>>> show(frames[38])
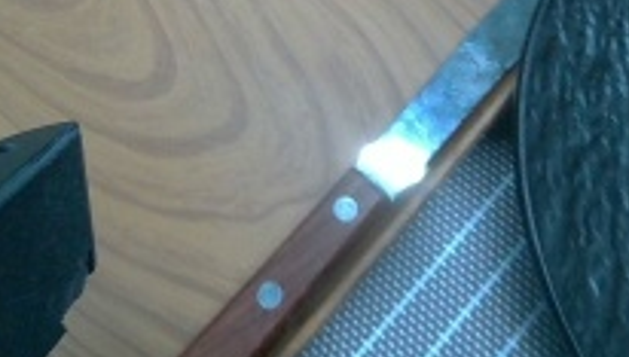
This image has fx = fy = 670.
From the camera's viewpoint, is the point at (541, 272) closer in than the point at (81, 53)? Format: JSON {"estimate": true}
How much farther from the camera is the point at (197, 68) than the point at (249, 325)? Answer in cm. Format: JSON {"estimate_cm": 3.4}
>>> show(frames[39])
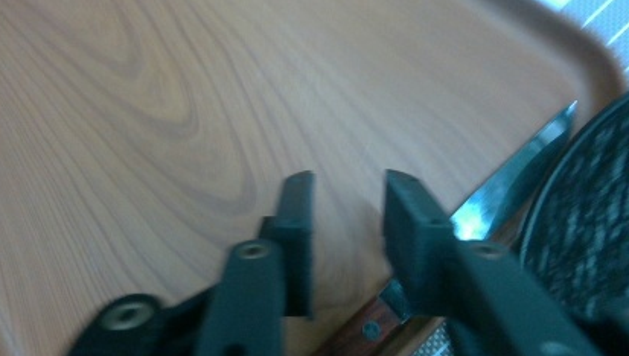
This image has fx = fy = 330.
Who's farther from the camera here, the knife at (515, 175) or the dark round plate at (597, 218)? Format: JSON {"estimate": "knife"}
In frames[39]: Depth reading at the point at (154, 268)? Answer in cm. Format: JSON {"estimate_cm": 13.9}
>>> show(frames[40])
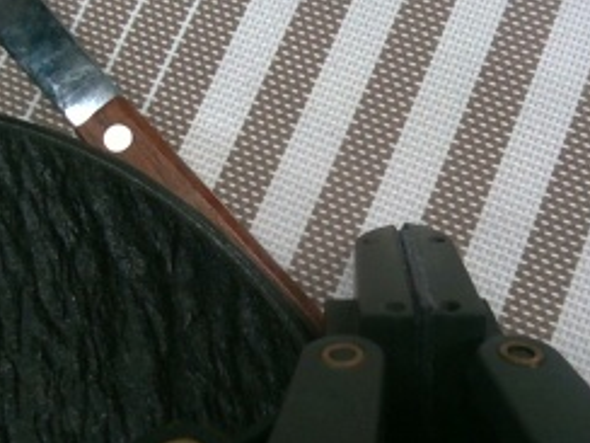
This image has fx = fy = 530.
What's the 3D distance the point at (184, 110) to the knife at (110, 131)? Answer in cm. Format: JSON {"estimate_cm": 1.7}
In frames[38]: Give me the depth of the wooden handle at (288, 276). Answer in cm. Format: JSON {"estimate_cm": 16.2}
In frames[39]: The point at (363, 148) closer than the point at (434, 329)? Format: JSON {"estimate": false}
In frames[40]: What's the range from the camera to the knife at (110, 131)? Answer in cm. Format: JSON {"estimate_cm": 11.7}
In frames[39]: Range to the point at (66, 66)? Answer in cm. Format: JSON {"estimate_cm": 17.3}
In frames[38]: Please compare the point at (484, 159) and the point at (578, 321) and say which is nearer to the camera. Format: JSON {"estimate": "point at (578, 321)"}
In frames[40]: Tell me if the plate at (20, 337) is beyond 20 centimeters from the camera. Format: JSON {"estimate": false}
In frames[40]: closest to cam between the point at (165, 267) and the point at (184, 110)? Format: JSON {"estimate": "point at (165, 267)"}
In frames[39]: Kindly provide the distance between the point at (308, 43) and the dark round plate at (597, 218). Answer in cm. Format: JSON {"estimate_cm": 13.3}
